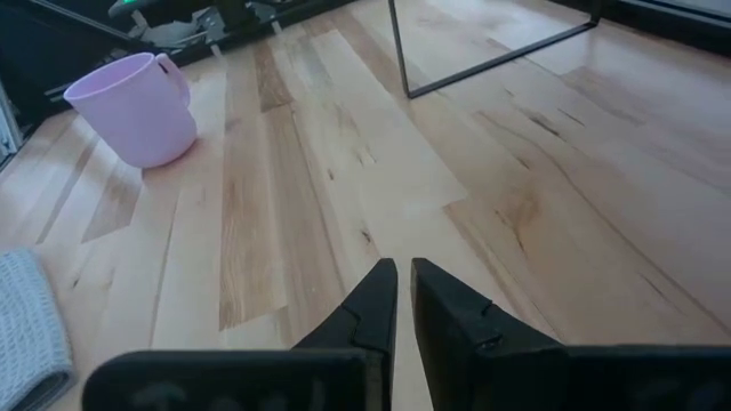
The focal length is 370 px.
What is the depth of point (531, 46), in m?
0.363
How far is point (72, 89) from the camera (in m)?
0.343
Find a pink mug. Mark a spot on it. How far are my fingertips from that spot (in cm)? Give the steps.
Where the fingertips would meet: pixel (402, 270), depth ≈ 10.9 cm
Pink mug: pixel (130, 97), depth ≈ 33.0 cm
Forward = object depth - fingertip depth = 33.0 - 10.9 = 22.1 cm
Right of the fingertips ≈ -22.3 cm
Down from the fingertips ≈ -11.7 cm
Total distance = √(forward² + right² + down²) = √(22.1² + (-22.3)² + (-11.7)²) = 33.5 cm
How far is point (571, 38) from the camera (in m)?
0.354
